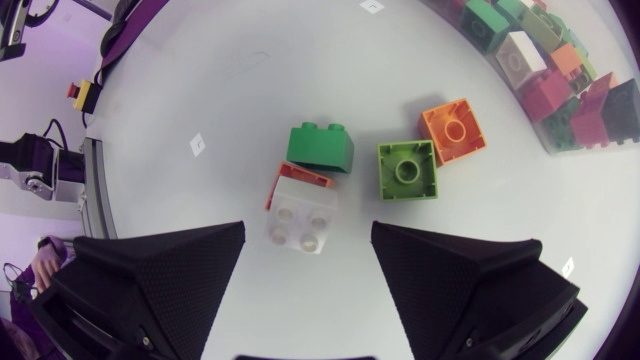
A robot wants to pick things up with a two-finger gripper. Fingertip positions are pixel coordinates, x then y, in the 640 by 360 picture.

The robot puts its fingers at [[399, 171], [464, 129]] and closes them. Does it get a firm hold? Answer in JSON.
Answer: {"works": false, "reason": "too_narrow"}

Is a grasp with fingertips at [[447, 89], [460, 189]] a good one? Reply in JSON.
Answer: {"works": true}

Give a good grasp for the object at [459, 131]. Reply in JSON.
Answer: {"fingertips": [[394, 118], [455, 188]]}

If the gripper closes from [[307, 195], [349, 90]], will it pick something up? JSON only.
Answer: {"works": false, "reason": "finger_hits_object"}

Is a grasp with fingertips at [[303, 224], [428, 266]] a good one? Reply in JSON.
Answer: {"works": false, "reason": "finger_hits_object"}

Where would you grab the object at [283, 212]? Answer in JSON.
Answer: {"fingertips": [[266, 205], [368, 215]]}

